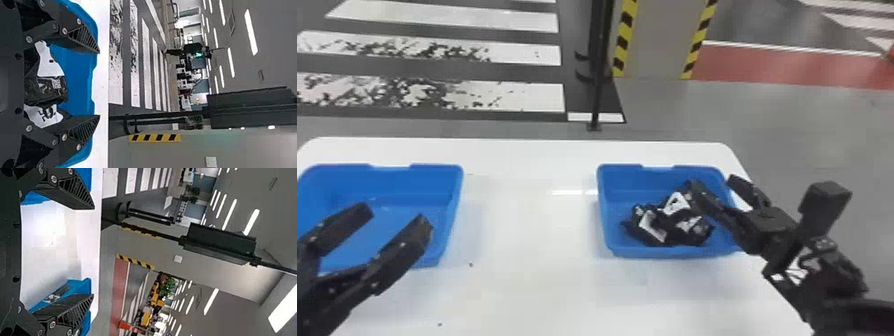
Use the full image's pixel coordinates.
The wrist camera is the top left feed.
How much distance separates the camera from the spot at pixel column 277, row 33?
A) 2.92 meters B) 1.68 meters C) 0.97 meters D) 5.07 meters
A

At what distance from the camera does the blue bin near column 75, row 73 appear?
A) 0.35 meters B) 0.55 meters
A

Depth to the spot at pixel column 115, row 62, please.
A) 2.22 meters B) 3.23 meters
A

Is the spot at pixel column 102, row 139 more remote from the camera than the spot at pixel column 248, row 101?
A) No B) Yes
A

